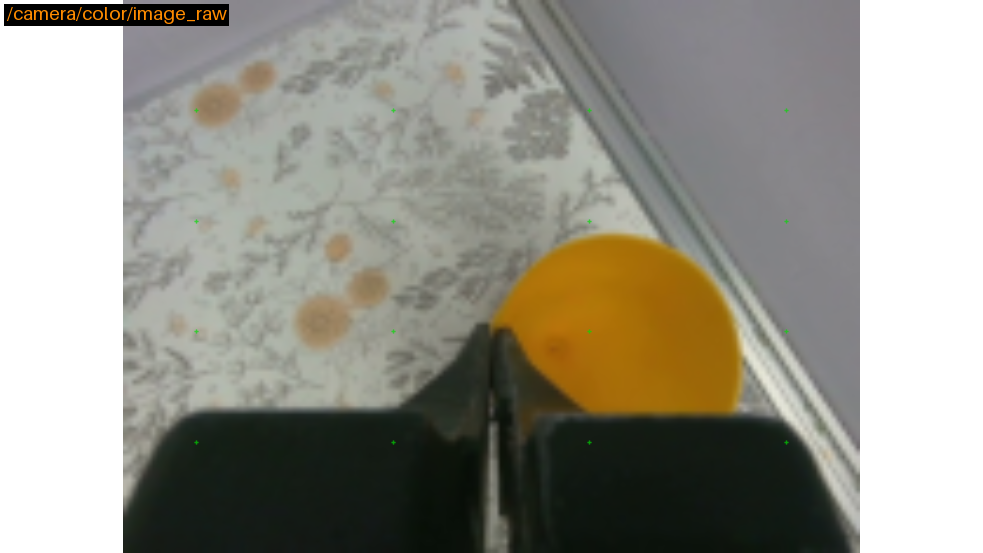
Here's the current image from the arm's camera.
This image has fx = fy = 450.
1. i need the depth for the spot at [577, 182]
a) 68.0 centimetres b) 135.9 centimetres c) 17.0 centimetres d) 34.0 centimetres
d) 34.0 centimetres
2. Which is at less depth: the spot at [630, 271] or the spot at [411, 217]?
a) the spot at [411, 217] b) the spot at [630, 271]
b) the spot at [630, 271]
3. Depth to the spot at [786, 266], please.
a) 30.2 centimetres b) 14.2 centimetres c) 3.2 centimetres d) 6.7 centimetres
a) 30.2 centimetres
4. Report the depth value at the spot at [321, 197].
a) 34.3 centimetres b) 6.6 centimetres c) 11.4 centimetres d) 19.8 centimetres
a) 34.3 centimetres
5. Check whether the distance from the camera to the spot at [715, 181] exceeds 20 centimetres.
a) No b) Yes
b) Yes
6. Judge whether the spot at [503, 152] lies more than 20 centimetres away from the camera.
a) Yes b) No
a) Yes
